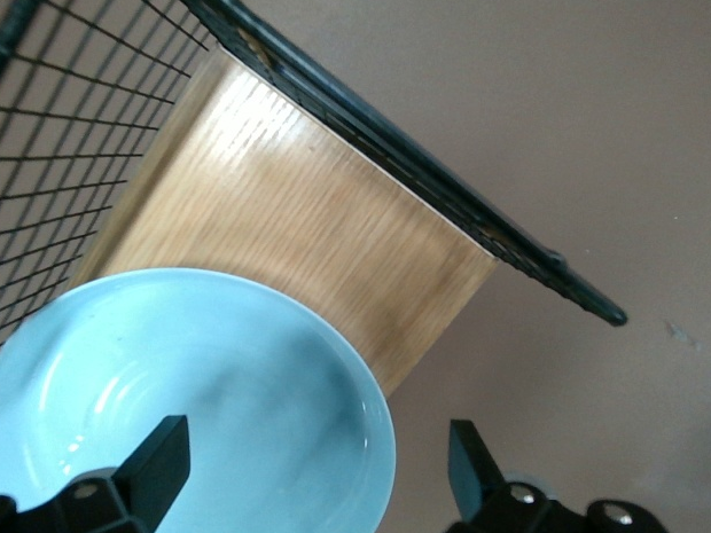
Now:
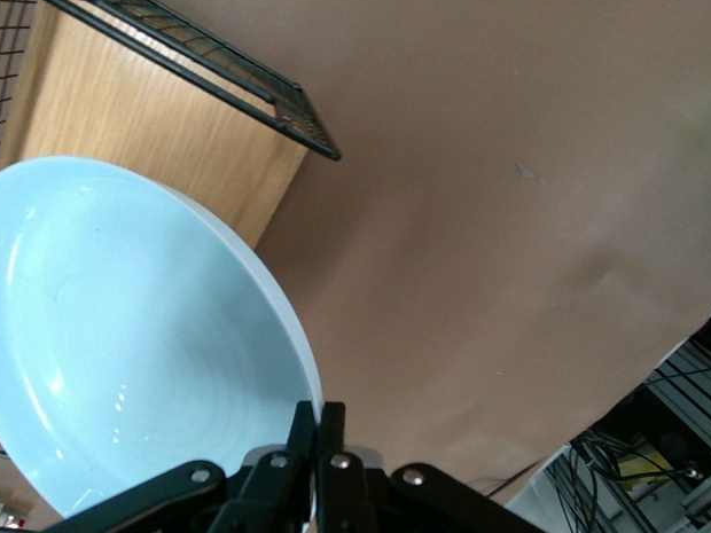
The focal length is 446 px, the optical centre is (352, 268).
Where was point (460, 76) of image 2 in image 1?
[610, 215]
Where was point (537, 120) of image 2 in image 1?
[696, 275]
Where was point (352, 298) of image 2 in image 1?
[444, 463]
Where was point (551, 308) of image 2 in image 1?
[698, 513]
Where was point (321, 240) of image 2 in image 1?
[420, 385]
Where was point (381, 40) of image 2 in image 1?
[525, 168]
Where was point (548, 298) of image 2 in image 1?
[695, 498]
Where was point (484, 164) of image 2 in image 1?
[627, 318]
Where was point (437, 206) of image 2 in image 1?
[565, 362]
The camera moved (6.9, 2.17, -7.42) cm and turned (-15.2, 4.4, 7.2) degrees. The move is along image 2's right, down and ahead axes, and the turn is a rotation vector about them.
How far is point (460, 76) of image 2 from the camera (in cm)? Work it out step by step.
In image 1: (610, 215)
Lens distortion: small
With the camera's turn undone = (610, 215) rotated by (15.2, -4.4, -7.2) degrees = (568, 61)
Disparity in x = 568 - 460 = 108 px
Pixels from centre = 568 - 352 = 216 px
Depth = (focal length * move right - pixels from centre * move ahead) / disparity = (446 * 6.9 - 216 * (-7.42)) / 108 = (3077.4 - (-1602.72)) / 108 = 4680.12 / 108 = 43.3 cm
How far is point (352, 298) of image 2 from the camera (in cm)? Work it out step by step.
In image 1: (444, 463)
Lens distortion: small
With the camera's turn undone = (444, 463) rotated by (15.2, -4.4, -7.2) degrees = (418, 323)
Disparity in x = 418 - 352 = 66 px
Pixels from centre = 418 - 352 = 66 px
Depth = (focal length * move right - pixels from centre * move ahead) / disparity = (446 * 6.9 - 66 * (-7.42)) / 66 = (3077.4 - (-489.72)) / 66 = 3567.12 / 66 = 54.0 cm
